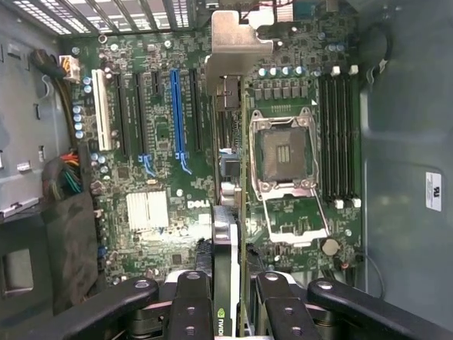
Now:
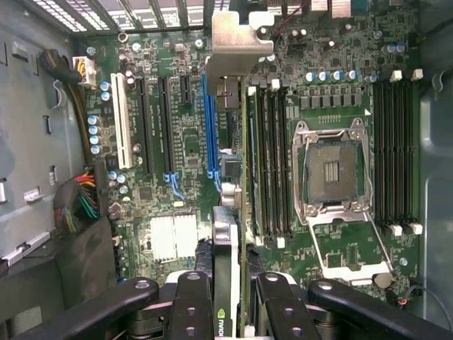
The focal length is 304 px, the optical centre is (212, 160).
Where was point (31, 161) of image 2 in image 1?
[23, 139]
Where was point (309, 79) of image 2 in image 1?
[262, 74]
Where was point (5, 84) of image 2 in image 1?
[2, 76]
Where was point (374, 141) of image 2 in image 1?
[320, 127]
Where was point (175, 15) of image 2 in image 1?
[145, 20]
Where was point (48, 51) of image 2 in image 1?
[37, 51]
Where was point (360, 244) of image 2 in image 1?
[310, 217]
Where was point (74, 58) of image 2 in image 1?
[61, 57]
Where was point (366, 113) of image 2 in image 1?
[313, 103]
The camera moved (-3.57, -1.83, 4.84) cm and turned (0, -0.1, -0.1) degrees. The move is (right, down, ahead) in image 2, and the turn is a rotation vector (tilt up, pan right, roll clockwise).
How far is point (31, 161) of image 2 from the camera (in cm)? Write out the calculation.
Match in image 1: (23, 139)
Lens distortion: small
With the camera's turn undone = (23, 139) rotated by (0, 0.1, 0.1) degrees = (24, 139)
Shift in y = 139 − 161 = -22 px
Pixels from centre = 139 − 160 = -21 px
Depth = (focal length × move down − pixels from centre × move ahead) ÷ shift = (304 × (-1.83) − (-21) × 4.84) ÷ (-22) = (-556.32 − (-101.64)) ÷ (-22) = -454.68 ÷ (-22) = 20.7 cm
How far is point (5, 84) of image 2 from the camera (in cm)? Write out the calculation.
Match in image 1: (2, 76)
Lens distortion: small
With the camera's turn undone = (2, 76) rotated by (0, 0.1, 0.1) degrees = (3, 76)
Shift in y = 76 − 84 = -8 px, too small to triangulate
Depth by eye ≈ 18.1 cm
